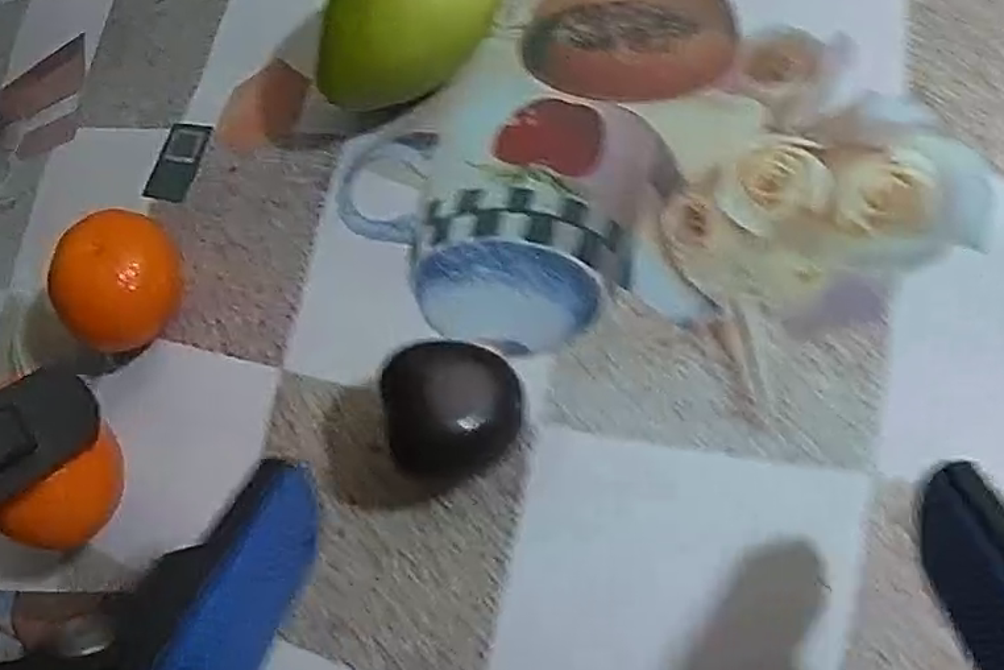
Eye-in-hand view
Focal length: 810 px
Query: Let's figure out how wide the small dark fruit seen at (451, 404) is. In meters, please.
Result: The small dark fruit seen at (451, 404): about 0.028 m.
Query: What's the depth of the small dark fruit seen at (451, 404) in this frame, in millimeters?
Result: 145 mm, roughly.
